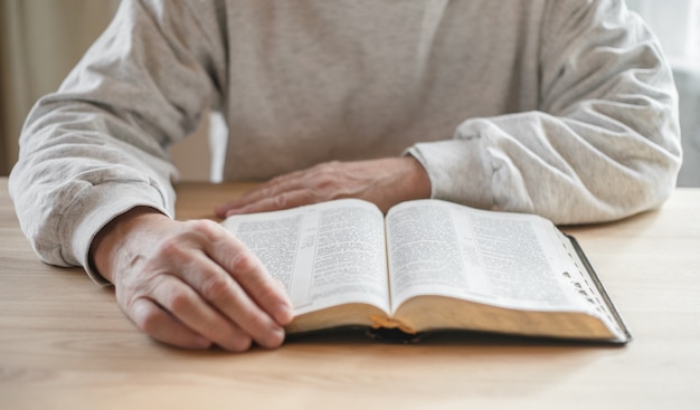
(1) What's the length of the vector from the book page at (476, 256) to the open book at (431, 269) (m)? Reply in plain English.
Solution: The actual distance between the book page at (476, 256) and the open book at (431, 269) is close to 0.050 m.
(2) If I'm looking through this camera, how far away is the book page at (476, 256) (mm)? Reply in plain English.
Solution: The camera sees the book page at (476, 256) at a depth of 827 mm.
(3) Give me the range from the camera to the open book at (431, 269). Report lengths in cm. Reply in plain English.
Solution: The range from the camera to the open book at (431, 269) is 78.9 cm.
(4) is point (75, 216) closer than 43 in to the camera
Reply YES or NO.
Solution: YES
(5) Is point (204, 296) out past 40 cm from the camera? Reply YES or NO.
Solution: YES
